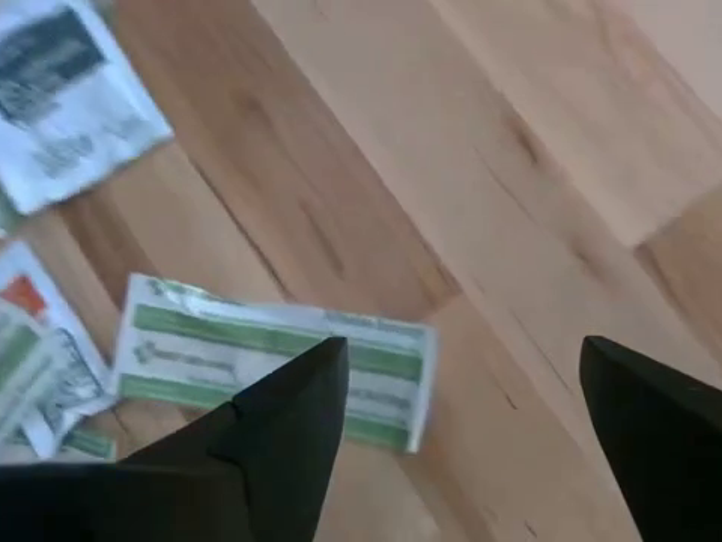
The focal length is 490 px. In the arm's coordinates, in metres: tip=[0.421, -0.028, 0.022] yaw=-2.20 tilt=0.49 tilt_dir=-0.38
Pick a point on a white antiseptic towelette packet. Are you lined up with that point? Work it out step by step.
White antiseptic towelette packet: pixel (44, 95)
Going straight down, the gripper lands at: (477, 348)
Offset right in the image ≈ -0.133 m
Offset up in the image ≈ 0.077 m
Image right, in the arm's axes = (cos(yaw), sin(yaw)) = (cos(-2.20), sin(-2.20)) = (-0.589, -0.808)
Image up, in the arm's axes = (-sin(yaw), cos(yaw)) = (0.808, -0.589)
Move = offset right * image right + offset up * image up = -0.133 * (-0.589, -0.808) + 0.077 * (0.808, -0.589) = (0.141, 0.062) m
Goal = tip + move = (0.421, -0.028) + (0.141, 0.062) = (0.562, 0.034) m
Distance to move = sqrt(0.141^2 + 0.062^2) = 0.154 m
Lined up (within 0.02 m)? 0.154 >= 0.02, so no
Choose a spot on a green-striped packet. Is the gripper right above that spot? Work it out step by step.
Green-striped packet: pixel (203, 344)
Going straight down, the gripper lands at: (477, 348)
Offset right in the image ≈ -0.080 m
Offset up in the image ≈ 0.001 m
Image right, in the arm's axes = (cos(yaw), sin(yaw)) = (cos(-2.20), sin(-2.20)) = (-0.589, -0.808)
Image up, in the arm's axes = (-sin(yaw), cos(yaw)) = (0.808, -0.589)
Move = offset right * image right + offset up * image up = -0.080 * (-0.589, -0.808) + 0.001 * (0.808, -0.589) = (0.048, 0.064) m
Goal = tip + move = (0.421, -0.028) + (0.048, 0.064) = (0.469, 0.036) m
Distance to move = sqrt(0.048^2 + 0.064^2) = 0.080 m
Lined up (within 0.02 m)? 0.080 >= 0.02, so no
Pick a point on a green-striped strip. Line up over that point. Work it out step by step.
Green-striped strip: pixel (288, 344)
Going straight down, the gripper lands at: (477, 348)
Offset right in the image ≈ -0.054 m
Offset up in the image ≈ 0.001 m
Image right, in the arm's axes = (cos(yaw), sin(yaw)) = (cos(-2.20), sin(-2.20)) = (-0.589, -0.808)
Image up, in the arm's axes = (-sin(yaw), cos(yaw)) = (0.808, -0.589)
Move = offset right * image right + offset up * image up = -0.054 * (-0.589, -0.808) + 0.001 * (0.808, -0.589) = (0.033, 0.043) m
Goal = tip + move = (0.421, -0.028) + (0.033, 0.043) = (0.454, 0.015) m
Distance to move = sqrt(0.033^2 + 0.043^2) = 0.054 m
Lined up before the move (within 0.02 m)? 0.054 >= 0.02, so no
